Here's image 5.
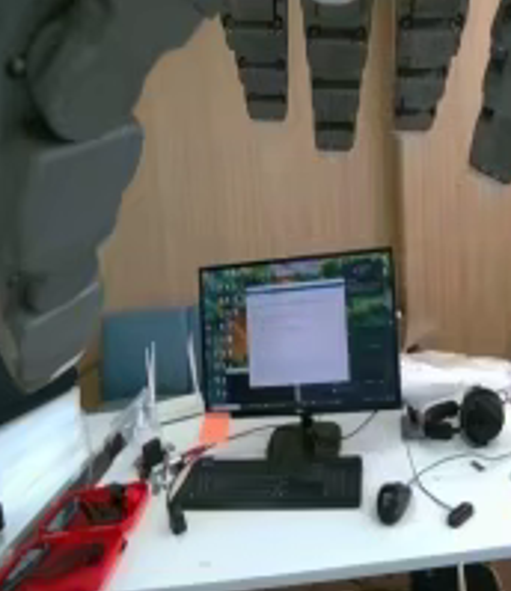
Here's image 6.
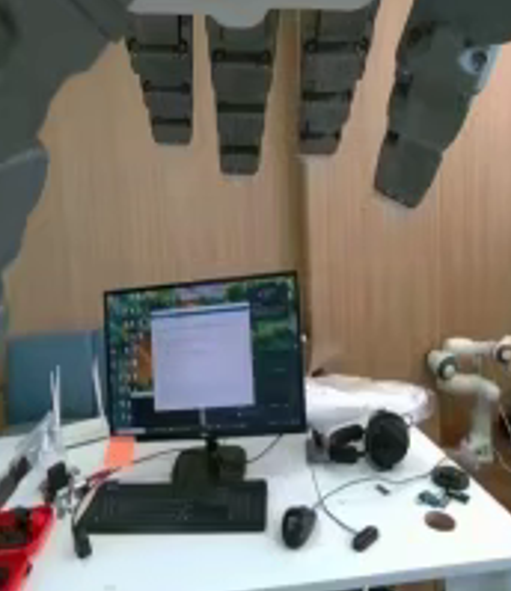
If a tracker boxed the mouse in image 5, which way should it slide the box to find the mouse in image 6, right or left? left
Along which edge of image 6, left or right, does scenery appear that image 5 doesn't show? right
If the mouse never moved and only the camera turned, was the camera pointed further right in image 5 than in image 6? no
